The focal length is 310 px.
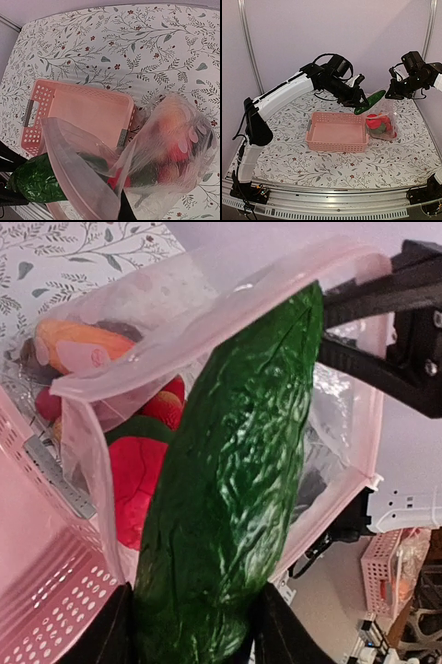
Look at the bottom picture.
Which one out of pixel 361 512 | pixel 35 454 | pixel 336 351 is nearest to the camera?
pixel 336 351

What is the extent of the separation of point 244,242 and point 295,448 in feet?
1.70

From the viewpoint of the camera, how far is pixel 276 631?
0.224 feet

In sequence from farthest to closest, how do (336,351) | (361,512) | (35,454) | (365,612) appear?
1. (365,612)
2. (361,512)
3. (35,454)
4. (336,351)

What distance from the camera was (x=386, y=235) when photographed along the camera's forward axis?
355 mm

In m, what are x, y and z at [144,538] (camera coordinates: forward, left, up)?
(0.080, 0.020, -0.026)

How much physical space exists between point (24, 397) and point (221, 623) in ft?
1.00

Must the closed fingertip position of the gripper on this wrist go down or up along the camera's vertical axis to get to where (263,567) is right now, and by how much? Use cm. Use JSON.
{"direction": "up", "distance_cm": 1.8}

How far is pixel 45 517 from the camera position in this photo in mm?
272

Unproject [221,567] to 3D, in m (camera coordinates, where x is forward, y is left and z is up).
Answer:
(0.072, 0.000, -0.030)

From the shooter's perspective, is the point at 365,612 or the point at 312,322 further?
the point at 365,612

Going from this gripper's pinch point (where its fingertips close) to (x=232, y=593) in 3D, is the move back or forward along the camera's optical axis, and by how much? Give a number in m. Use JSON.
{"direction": "back", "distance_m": 0.022}

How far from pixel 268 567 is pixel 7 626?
299 millimetres

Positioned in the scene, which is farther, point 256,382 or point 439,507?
point 439,507

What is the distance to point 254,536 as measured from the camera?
7.5 cm

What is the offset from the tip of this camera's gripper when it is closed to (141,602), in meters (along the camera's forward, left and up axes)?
(-0.018, 0.013, 0.007)

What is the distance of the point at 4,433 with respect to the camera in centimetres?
22.9

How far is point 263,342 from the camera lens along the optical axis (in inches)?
3.24

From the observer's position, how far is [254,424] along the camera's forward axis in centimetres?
7.8

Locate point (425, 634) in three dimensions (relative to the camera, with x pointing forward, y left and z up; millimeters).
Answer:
(1562, -1428, -1294)

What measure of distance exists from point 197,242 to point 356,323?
1.664 feet

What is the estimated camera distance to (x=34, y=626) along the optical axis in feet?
0.76

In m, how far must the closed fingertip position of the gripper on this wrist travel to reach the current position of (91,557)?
0.25

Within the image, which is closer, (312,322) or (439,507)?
(312,322)

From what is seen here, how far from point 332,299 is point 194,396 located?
0.07m

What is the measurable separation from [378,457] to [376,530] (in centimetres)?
27.7

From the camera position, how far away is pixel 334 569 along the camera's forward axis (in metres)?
0.62
